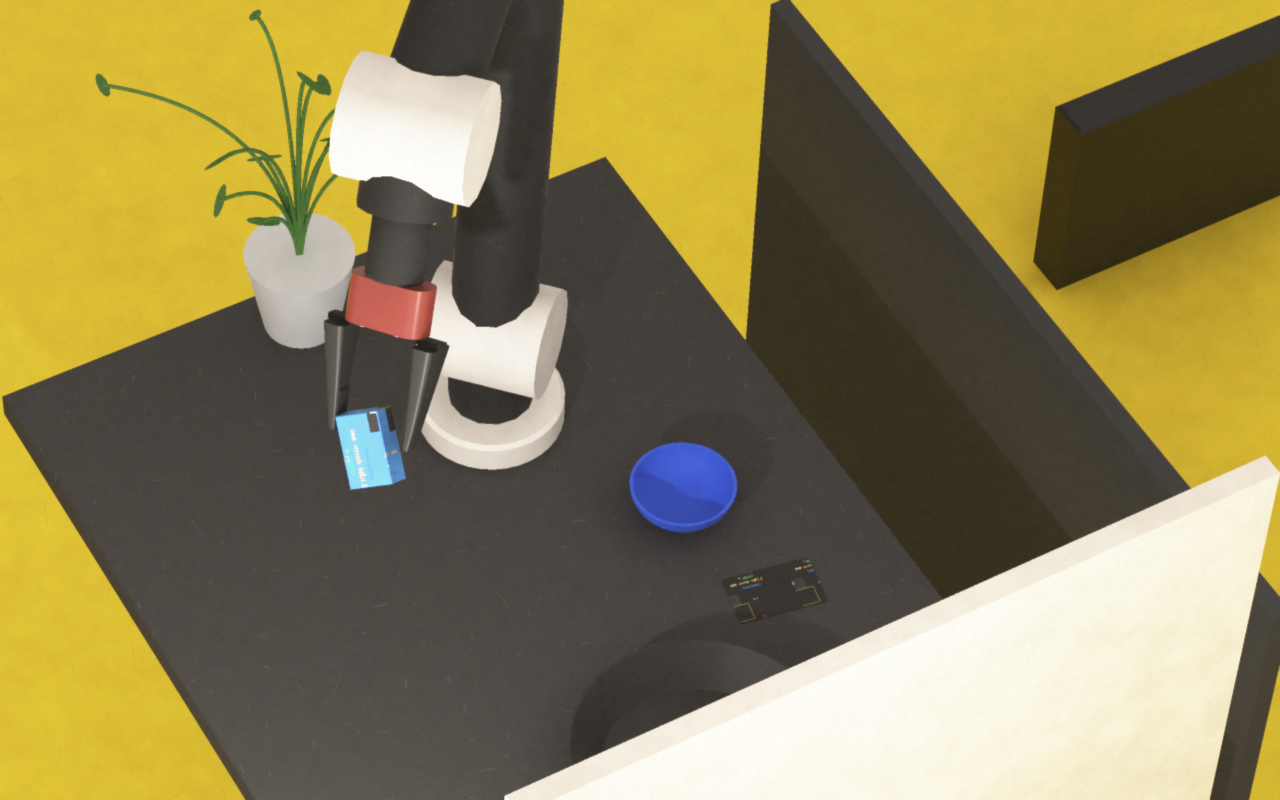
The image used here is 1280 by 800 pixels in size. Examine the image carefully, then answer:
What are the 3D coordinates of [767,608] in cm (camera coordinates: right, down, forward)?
(11.7, 19.2, 428.2)

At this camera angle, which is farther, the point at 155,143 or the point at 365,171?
the point at 155,143

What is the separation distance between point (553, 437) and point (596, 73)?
1424 millimetres

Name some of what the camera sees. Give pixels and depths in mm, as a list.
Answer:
- box (370, 447): 3926 mm

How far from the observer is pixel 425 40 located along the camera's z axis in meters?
3.840

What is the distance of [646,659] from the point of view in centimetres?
419.5

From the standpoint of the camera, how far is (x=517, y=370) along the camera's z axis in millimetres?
4279

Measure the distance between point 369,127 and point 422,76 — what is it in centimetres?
6.2

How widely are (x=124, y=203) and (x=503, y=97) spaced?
5.114ft

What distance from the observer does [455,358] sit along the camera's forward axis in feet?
14.076

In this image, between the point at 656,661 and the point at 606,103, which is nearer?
the point at 656,661

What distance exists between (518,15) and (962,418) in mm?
772

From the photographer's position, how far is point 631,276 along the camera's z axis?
4.540 m

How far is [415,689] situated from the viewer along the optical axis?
4211mm

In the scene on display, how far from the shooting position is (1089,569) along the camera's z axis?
3586mm

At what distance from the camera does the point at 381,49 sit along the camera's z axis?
5.760 m

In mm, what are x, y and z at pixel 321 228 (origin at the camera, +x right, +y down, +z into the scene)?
(-303, -163, 4440)

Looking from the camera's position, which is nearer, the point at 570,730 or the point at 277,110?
the point at 570,730
